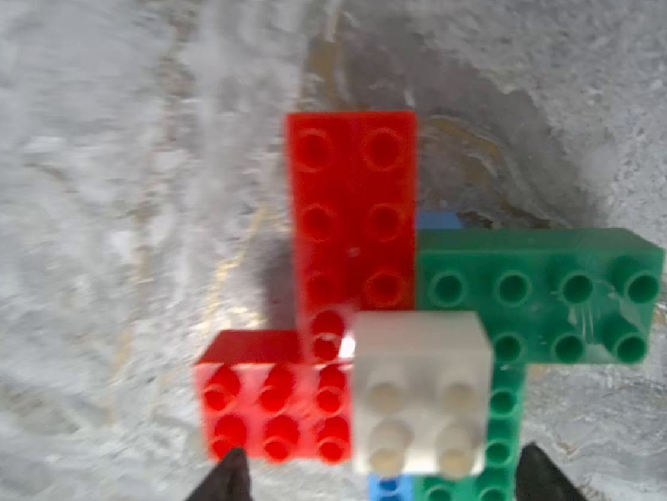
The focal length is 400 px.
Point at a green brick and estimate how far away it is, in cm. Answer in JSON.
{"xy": [560, 289], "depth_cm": 10.2}
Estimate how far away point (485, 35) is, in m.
0.125
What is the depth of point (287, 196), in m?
0.138
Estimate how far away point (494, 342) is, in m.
0.105
